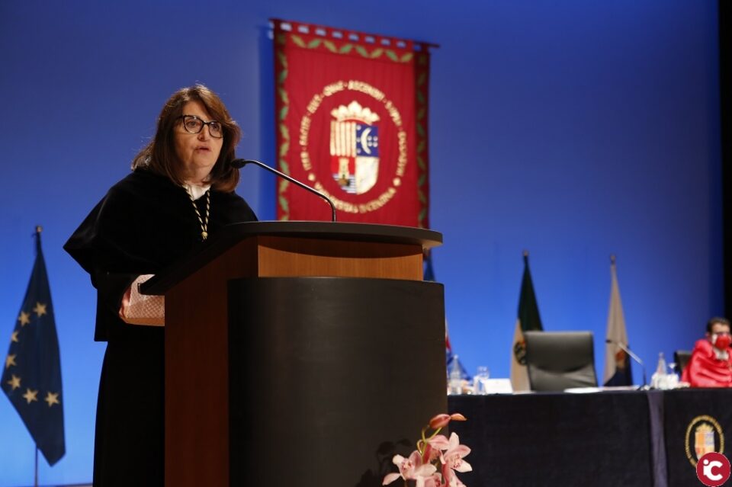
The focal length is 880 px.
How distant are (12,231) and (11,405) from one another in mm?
1169

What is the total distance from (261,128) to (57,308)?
207cm

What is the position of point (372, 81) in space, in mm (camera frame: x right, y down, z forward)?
(54, -1337, 7246)

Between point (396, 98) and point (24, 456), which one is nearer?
point (24, 456)

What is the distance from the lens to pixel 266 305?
49.8 inches

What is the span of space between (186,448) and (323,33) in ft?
19.4

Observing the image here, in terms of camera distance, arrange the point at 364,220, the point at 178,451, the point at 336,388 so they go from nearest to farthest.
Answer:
the point at 336,388 → the point at 178,451 → the point at 364,220

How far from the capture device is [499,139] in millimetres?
7898

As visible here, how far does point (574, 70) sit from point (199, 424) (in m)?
7.49

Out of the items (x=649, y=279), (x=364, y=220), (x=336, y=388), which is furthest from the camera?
(x=649, y=279)

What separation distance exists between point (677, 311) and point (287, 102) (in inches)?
174

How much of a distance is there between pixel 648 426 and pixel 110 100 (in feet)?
14.2

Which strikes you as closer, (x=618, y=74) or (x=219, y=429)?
(x=219, y=429)

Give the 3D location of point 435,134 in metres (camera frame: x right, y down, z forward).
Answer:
(0.61, -0.95, 7.61)

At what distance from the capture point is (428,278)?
7074 millimetres

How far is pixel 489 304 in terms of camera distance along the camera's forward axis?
770 centimetres

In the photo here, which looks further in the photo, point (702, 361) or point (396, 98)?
point (396, 98)

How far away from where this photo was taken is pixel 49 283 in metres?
6.05

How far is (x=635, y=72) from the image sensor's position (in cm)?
860

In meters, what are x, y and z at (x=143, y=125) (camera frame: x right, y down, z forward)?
(-1.64, -0.87, 6.45)

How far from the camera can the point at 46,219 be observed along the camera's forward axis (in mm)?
6070

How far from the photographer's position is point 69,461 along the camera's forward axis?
234 inches

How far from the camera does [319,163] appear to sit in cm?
696
